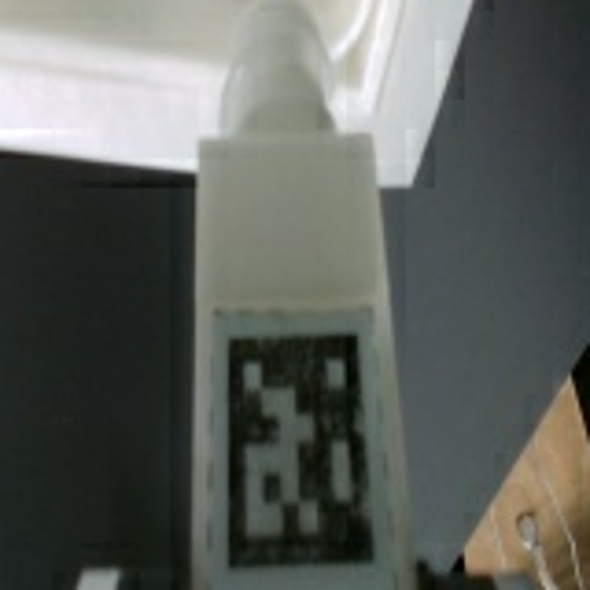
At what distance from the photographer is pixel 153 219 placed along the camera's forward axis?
0.24 meters

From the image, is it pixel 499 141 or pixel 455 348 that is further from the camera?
pixel 455 348

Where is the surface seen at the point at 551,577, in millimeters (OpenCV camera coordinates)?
(826, 513, 1935)

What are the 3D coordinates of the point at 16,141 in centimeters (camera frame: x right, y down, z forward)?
(-8.8, -2.7, 18.1)

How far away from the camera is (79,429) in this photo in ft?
1.02

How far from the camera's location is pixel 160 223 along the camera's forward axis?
24.5cm

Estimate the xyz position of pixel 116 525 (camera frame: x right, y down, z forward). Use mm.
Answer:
(-113, 82, 363)

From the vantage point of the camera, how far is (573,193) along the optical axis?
266mm

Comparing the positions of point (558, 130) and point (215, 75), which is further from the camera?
point (558, 130)

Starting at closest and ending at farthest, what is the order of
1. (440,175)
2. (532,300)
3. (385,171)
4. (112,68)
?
1. (112,68)
2. (385,171)
3. (440,175)
4. (532,300)

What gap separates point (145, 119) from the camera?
0.604 feet

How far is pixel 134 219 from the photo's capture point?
0.24 m

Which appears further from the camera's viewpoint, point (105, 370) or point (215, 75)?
point (105, 370)

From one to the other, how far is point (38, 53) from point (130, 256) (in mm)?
88

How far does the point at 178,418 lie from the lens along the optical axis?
0.32 m

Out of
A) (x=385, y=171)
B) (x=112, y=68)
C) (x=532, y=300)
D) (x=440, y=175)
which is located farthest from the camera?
(x=532, y=300)

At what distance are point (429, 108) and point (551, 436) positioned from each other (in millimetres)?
1488

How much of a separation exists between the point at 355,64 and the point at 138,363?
6.00 inches

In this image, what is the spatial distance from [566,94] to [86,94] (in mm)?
183

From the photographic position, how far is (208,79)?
0.18m

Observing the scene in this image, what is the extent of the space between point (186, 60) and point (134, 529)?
0.777 feet

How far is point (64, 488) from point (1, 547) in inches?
2.42

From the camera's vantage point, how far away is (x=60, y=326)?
269 millimetres
